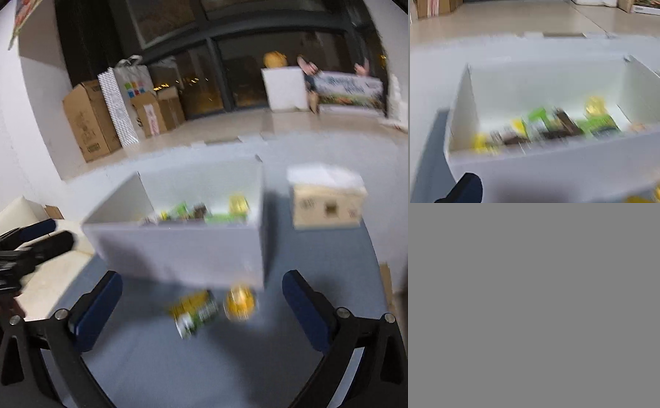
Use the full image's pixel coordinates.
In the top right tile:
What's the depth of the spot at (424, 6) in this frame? 66.8 centimeters
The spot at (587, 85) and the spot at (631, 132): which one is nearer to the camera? The spot at (631, 132)
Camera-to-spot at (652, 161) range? 23.3 centimeters
